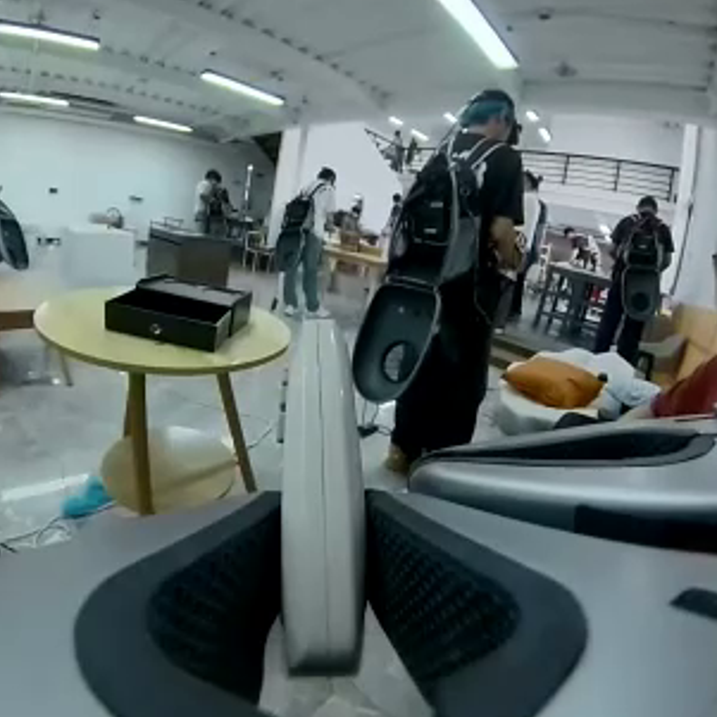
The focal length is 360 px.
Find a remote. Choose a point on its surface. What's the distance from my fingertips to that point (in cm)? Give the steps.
Where the fingertips would meet: pixel (347, 490), depth ~ 11.0 cm
Remote: pixel (325, 479), depth ~ 8.9 cm
Ahead = object depth - fingertip depth = 8.9 - 11.0 = -2.1 cm
Right of the fingertips ~ -0.7 cm
Down from the fingertips ~ -1.3 cm
Straight-line distance = sqrt(ahead**2 + right**2 + down**2) = sqrt((-2.1)**2 + (-0.7)**2 + (-1.3)**2) = 2.6 cm
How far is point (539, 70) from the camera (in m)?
3.028
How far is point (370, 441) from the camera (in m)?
1.901
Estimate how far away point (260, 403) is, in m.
2.074
